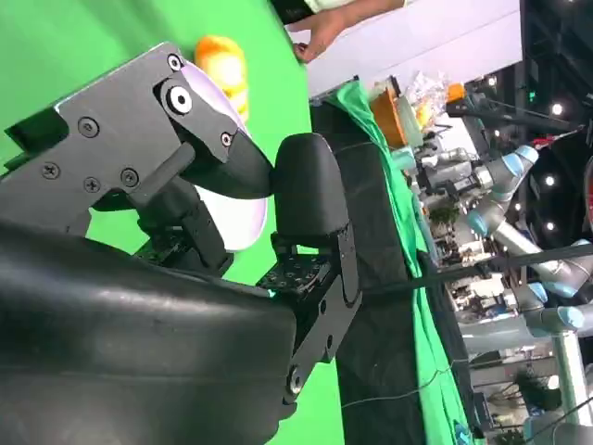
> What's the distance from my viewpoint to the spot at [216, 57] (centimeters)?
I'd say 42.5 centimeters.
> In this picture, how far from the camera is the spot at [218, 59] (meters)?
It's 0.426 meters away.
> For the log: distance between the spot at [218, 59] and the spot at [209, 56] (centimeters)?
Roughly 1.0 centimeters in a straight line.
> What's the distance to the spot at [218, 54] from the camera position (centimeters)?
Approximately 42.6 centimeters.
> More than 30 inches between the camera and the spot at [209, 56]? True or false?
False
